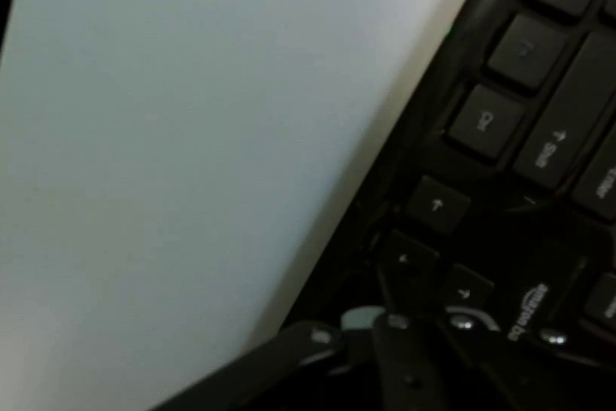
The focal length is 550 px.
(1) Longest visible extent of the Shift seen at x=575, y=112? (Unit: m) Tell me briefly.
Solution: I make the Shift seen at x=575, y=112 about 0.046 m.
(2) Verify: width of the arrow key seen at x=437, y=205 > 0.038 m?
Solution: nope
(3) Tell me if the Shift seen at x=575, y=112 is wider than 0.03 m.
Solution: nope
